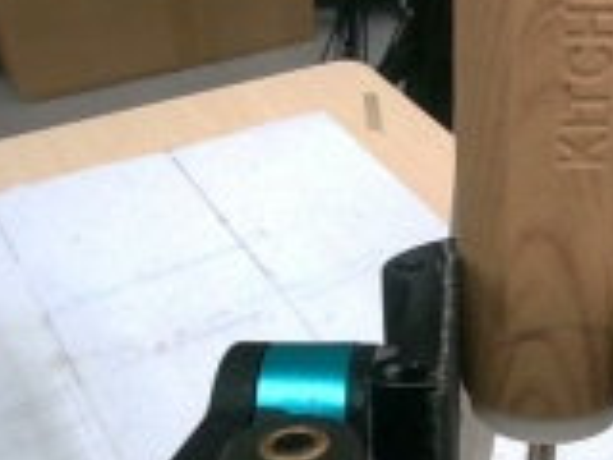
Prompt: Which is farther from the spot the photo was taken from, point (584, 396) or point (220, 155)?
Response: Point (220, 155).

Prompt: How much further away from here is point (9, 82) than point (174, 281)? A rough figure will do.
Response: 152 cm.

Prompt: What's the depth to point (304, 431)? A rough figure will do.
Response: 7 cm.

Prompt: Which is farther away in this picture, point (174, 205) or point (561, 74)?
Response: Point (174, 205).

